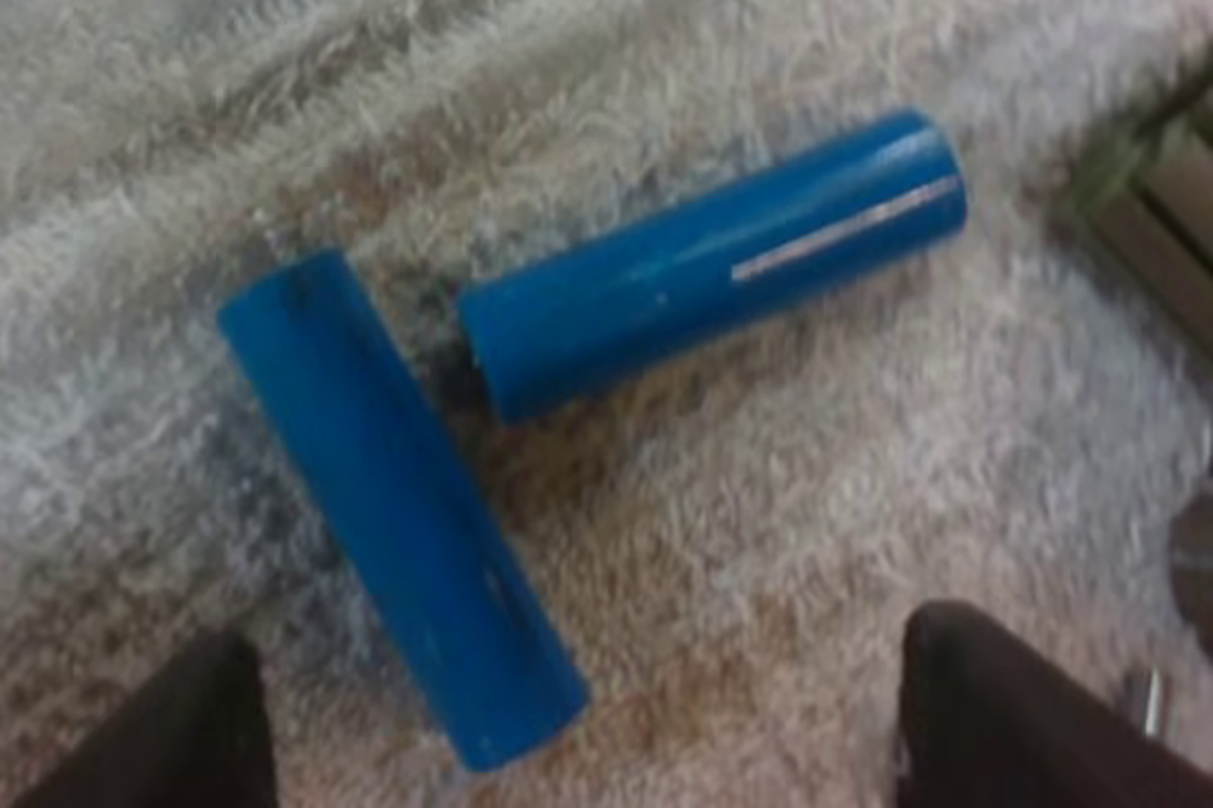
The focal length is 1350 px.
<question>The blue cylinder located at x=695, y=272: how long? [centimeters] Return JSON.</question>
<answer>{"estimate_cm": 6.5}</answer>
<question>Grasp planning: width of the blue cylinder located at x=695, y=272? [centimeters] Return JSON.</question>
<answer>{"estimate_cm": 1.7}</answer>
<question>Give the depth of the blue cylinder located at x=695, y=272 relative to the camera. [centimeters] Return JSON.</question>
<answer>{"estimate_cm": 16.9}</answer>
